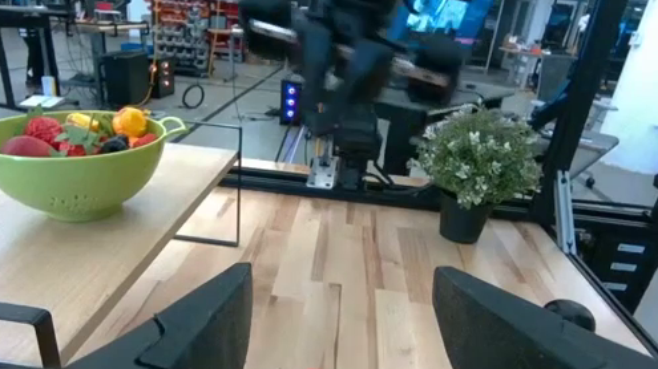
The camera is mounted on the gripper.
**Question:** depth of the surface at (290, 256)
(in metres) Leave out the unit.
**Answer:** 0.615

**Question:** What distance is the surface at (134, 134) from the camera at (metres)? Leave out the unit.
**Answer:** 0.395

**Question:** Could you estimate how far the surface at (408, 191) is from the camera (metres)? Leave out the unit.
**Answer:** 0.814

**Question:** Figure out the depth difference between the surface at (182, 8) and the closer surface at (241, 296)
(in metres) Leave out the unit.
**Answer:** 4.036

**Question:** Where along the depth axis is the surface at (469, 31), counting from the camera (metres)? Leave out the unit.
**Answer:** 1.405

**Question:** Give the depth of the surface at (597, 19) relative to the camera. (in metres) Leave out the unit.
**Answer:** 0.641

